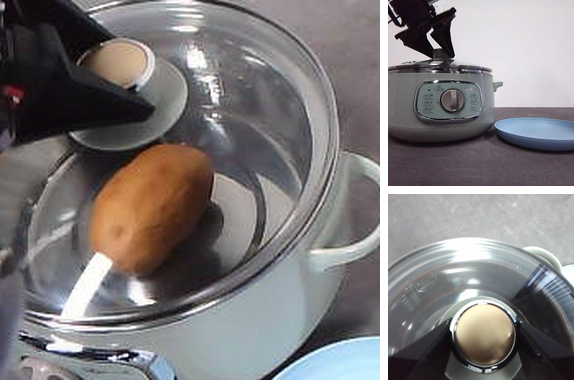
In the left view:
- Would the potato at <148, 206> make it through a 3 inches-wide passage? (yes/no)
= yes
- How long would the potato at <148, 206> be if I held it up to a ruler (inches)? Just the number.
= 3.4
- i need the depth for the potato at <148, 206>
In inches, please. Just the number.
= 17.8
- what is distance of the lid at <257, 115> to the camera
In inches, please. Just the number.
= 20.1
